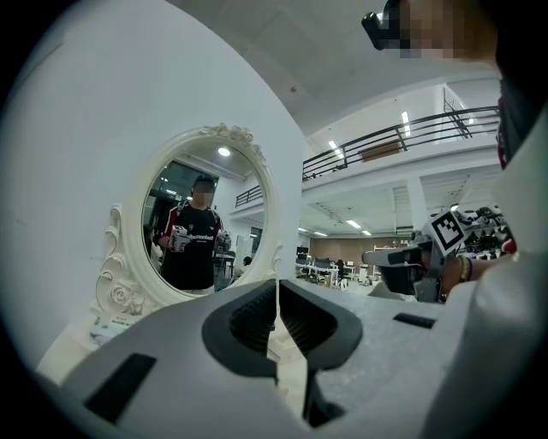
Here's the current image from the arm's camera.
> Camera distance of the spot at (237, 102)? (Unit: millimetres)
495
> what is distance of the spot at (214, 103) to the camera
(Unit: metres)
0.413
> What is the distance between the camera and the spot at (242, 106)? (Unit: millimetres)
513
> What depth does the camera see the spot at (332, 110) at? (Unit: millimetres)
3018
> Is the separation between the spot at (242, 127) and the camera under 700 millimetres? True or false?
True.
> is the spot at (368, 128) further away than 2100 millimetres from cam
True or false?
True.
